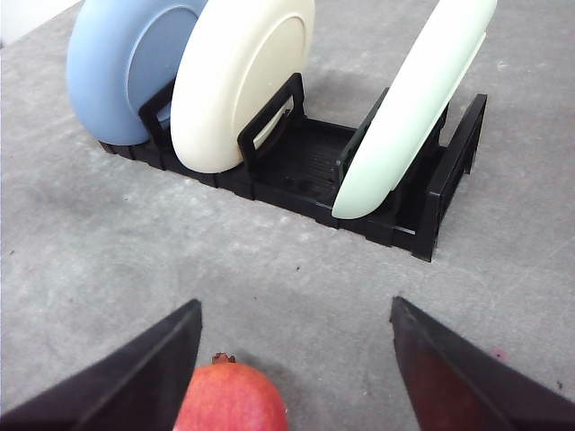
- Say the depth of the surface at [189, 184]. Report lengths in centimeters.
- 44.2 cm
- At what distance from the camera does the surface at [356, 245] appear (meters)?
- 0.349 m
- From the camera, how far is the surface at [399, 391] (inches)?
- 10.7 in
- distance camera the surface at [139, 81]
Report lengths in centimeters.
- 39.2 cm
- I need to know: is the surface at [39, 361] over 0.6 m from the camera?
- no
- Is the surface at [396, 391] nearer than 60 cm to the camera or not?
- yes
